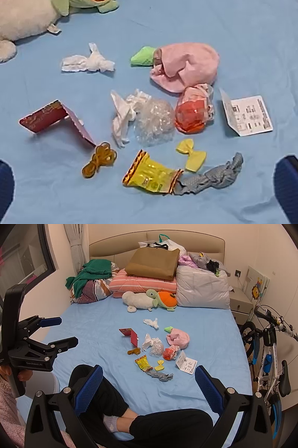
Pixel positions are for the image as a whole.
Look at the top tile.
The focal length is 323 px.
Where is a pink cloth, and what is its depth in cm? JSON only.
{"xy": [186, 65], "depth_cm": 62.7}
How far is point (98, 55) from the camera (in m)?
0.69
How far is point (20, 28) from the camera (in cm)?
72.7
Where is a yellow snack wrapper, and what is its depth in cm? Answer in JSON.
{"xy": [149, 179], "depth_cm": 51.1}
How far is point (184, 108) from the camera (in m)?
0.57
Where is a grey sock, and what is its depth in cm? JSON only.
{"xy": [212, 179], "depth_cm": 51.1}
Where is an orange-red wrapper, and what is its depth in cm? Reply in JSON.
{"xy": [192, 113], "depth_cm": 56.4}
